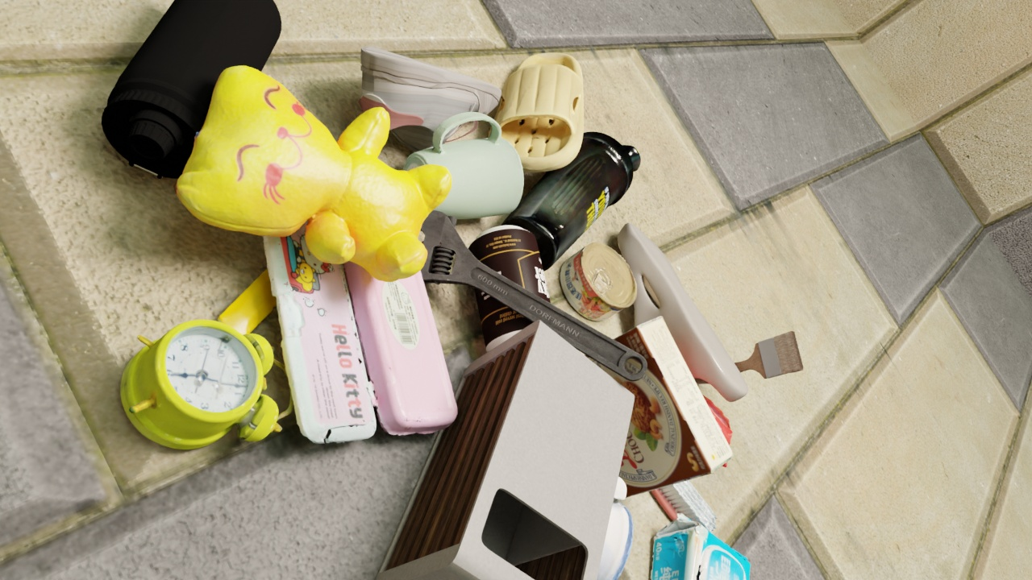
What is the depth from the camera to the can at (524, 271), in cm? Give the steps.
Edges: (498, 226), (518, 332)
Actual size parallel to the image plane: about 10.8 cm
Size in pixels = sqrt((518 - 498)^2 + (332 - 226)^2) = 108 px
Focal length: about 740 px
Depth = focal length * actual size / size in pixels = 740 * 10.8 / 108 = 74.0 cm
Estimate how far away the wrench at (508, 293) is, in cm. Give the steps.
Edges: (422, 223), (639, 380)
Actual size parallel to the image plane: about 24.7 cm
Size in pixels = sqrt((639 - 422)^2 + (380 - 223)^2) = 268 px
Depth = focal length * actual size / size in pixels = 740 * 24.7 / 268 = 68.2 cm
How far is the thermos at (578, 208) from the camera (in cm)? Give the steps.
Edges: (538, 246), (635, 148)
Actual size parallel to the image plane: about 16.0 cm
Size in pixels = sqrt((635 - 538)^2 + (246 - 148)^2) = 138 px
Depth = focal length * actual size / size in pixels = 740 * 16.0 / 138 = 85.8 cm
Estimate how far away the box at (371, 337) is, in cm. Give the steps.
Edges: (300, 230), (340, 442)
Actual size parallel to the image plane: about 18.0 cm
Size in pixels = sqrt((340 - 300)^2 + (442 - 230)^2) = 216 px
Depth = focal length * actual size / size in pixels = 740 * 18.0 / 216 = 61.7 cm
